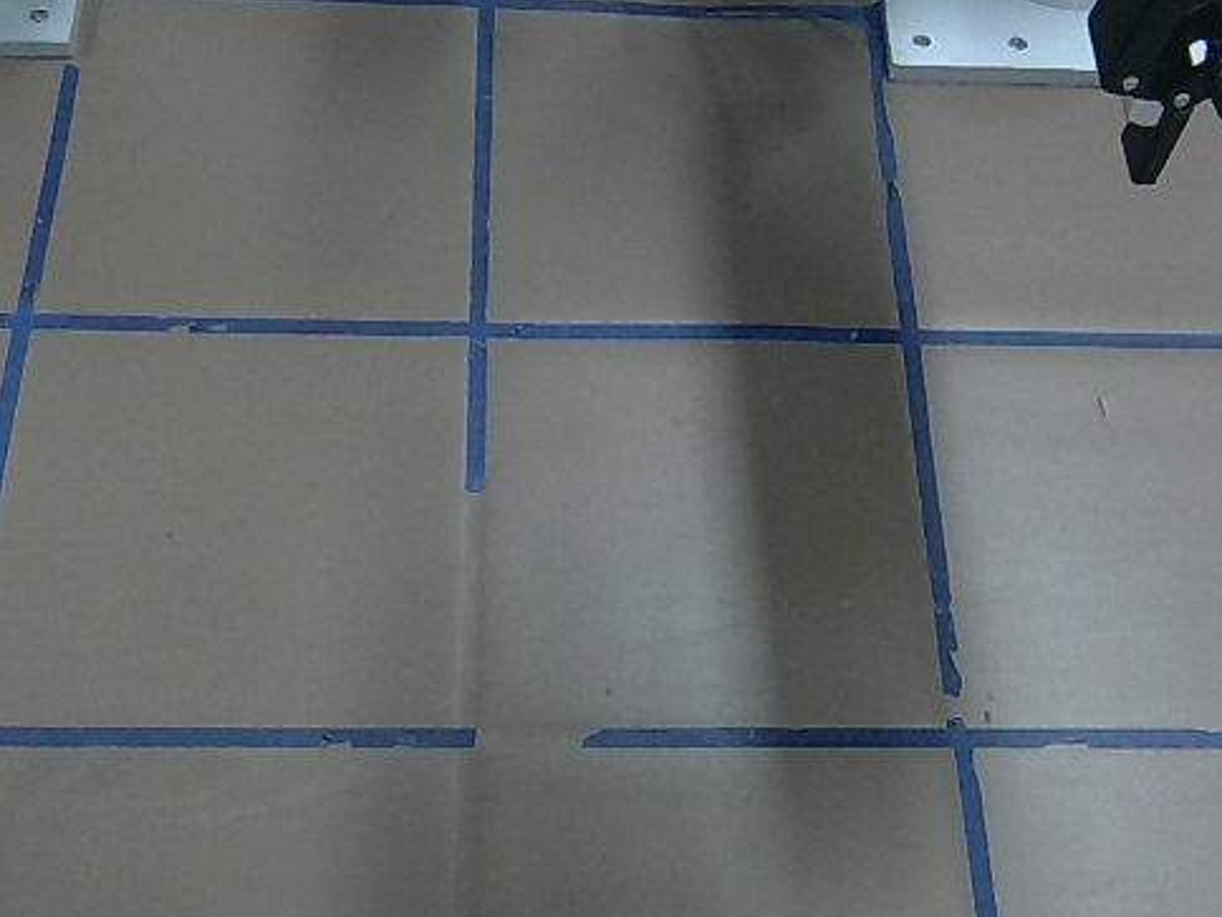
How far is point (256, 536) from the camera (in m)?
0.904
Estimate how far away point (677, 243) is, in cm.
100.5
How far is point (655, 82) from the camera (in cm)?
106.6
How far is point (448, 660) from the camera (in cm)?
87.0
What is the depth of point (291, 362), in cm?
95.4
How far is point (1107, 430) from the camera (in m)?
0.955
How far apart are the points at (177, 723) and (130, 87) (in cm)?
40.6
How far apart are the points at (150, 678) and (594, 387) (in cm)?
27.6
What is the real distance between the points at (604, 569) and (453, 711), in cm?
10.7
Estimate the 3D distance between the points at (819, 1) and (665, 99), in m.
0.130
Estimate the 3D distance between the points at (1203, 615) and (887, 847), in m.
0.214
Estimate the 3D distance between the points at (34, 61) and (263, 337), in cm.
24.7
